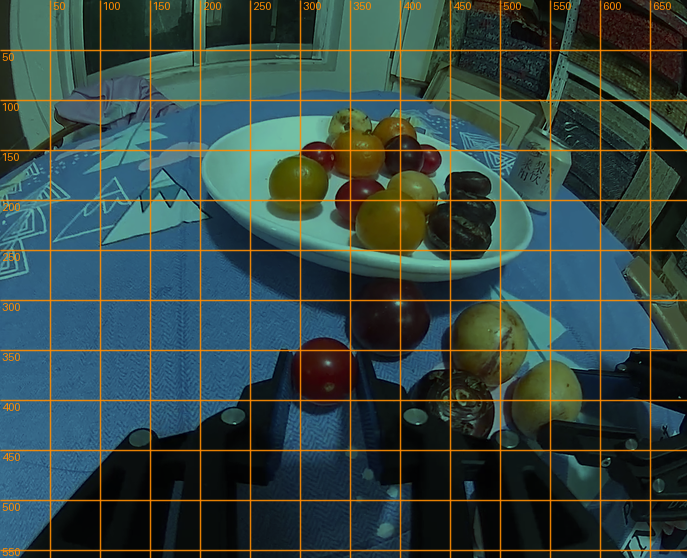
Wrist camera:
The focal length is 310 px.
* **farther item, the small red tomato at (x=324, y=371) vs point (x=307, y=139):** point (x=307, y=139)
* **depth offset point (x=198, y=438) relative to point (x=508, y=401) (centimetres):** -7.4
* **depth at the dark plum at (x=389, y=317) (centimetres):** 13.5
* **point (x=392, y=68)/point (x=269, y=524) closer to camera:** point (x=269, y=524)
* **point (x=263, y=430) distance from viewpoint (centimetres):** 7.5
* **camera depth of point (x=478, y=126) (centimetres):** 110.5
